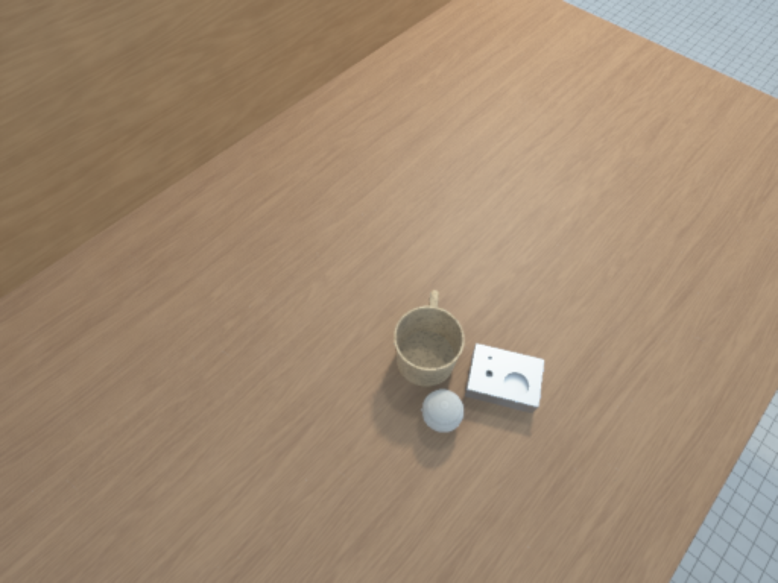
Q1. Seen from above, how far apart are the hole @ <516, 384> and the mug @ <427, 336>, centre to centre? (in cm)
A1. approx. 10 cm

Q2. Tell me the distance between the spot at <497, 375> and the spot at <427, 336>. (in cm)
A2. approx. 9 cm

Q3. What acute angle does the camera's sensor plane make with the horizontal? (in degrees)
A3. approx. 29°

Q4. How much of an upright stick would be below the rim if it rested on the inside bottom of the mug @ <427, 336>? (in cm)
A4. approx. 5 cm

